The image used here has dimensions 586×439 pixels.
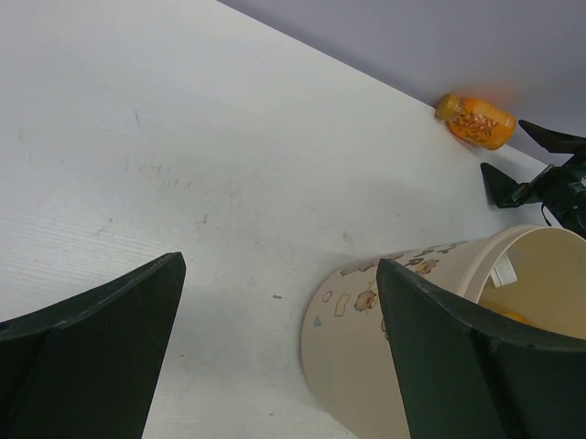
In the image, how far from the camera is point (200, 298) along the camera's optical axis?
15.48 inches

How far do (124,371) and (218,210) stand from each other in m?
0.324

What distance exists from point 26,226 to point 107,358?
317 mm

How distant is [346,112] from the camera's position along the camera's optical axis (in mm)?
522

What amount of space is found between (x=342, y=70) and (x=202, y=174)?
271 mm

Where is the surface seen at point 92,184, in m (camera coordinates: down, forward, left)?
(-0.040, 0.363, 0.201)

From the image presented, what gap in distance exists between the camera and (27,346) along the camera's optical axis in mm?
63

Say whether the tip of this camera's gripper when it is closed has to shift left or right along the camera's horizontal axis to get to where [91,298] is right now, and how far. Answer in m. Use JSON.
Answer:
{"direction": "left", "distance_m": 0.048}

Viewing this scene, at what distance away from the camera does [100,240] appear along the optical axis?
0.358 m

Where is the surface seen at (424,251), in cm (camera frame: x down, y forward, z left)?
(2.6, 34.3, -12.7)

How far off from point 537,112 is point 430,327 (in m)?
0.671

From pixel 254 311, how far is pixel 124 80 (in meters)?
0.295

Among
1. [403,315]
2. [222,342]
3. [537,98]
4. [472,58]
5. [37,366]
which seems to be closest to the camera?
[37,366]

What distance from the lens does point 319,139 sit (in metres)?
0.494

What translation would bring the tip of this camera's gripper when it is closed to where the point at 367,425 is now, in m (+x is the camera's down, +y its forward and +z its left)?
(0.163, 0.168, -0.073)

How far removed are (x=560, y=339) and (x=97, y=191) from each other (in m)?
0.389

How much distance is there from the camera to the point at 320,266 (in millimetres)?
465

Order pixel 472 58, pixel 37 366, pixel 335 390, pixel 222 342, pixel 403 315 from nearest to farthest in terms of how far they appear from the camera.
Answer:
pixel 37 366 < pixel 403 315 < pixel 335 390 < pixel 222 342 < pixel 472 58

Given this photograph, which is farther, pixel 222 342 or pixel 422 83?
pixel 422 83

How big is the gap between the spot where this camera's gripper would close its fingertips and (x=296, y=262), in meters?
0.303

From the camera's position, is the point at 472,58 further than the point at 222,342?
Yes

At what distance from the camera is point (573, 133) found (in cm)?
64.6

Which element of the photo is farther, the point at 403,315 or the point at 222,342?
the point at 222,342

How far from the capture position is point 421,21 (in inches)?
17.92

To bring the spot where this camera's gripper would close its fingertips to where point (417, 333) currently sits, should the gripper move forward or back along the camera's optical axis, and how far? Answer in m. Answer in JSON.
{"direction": "back", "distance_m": 0.048}

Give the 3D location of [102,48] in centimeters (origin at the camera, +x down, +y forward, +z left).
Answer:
(-18.9, 38.6, 20.5)

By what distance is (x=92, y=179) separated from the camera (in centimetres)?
36.3
